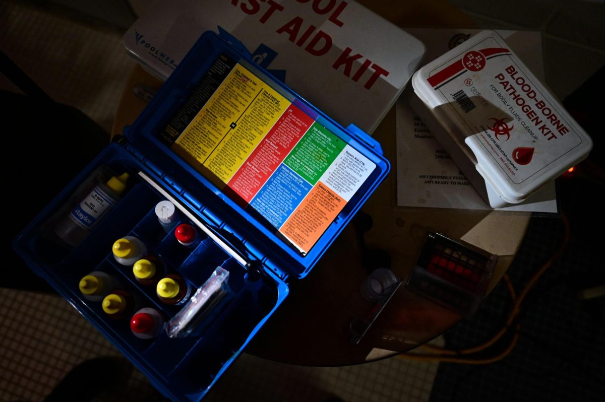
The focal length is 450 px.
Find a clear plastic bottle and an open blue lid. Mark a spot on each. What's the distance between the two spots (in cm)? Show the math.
Clear plastic bottle: pixel (91, 211), depth: about 49.3 cm
Open blue lid: pixel (255, 156), depth: about 50.1 cm
Difference across the image: about 19.0 cm
Depth difference = 50.1 - 49.3 = 0.8 cm
Total distance = sqrt(difference across the image^2 + depth difference^2) = sqrt(19.0^2 + 0.8^2) = 19.0 cm
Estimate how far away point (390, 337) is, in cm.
54.9
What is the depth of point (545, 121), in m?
0.504
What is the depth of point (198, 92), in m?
0.512
